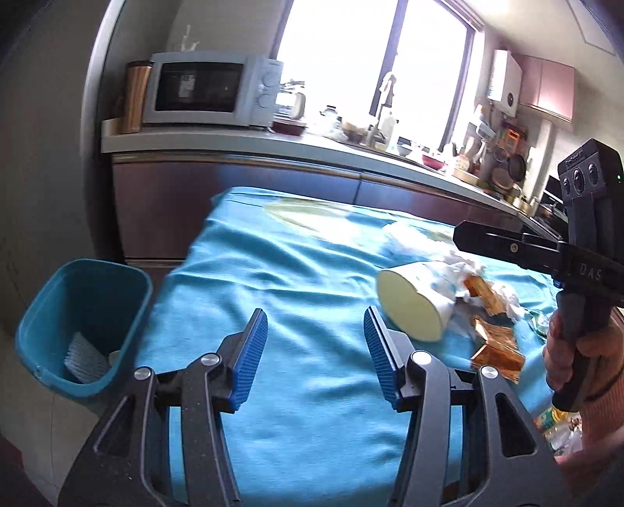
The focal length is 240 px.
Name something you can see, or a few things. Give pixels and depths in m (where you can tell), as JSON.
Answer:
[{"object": "white pleated liner", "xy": [84, 353]}, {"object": "blue tablecloth", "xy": [296, 281], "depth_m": 0.238}, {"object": "microwave", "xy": [211, 94], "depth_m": 0.559}, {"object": "paper cup", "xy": [413, 308], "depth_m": 0.198}, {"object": "blue bin", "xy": [82, 324]}, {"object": "counter", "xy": [273, 144], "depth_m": 0.555}]

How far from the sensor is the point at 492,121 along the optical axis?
131.7cm

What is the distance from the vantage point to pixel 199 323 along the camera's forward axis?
0.533ft

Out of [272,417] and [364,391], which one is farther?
[364,391]

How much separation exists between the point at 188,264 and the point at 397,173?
2.312 ft

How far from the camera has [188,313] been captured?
167mm

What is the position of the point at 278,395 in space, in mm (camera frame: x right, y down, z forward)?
(-23, 92, 133)

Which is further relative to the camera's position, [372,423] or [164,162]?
[164,162]

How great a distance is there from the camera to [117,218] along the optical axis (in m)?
0.49

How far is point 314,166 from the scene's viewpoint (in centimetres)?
62.4

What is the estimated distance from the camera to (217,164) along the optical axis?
53.1 centimetres

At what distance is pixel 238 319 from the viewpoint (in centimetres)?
17.7

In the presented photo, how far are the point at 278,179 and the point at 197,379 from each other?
0.60m

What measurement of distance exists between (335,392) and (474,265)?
244mm

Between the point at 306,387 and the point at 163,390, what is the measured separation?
0.10m

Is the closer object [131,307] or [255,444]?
[255,444]

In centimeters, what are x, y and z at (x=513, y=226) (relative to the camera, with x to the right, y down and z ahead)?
(136.7, -17.4, 122.8)

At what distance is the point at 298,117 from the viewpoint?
89.4 cm
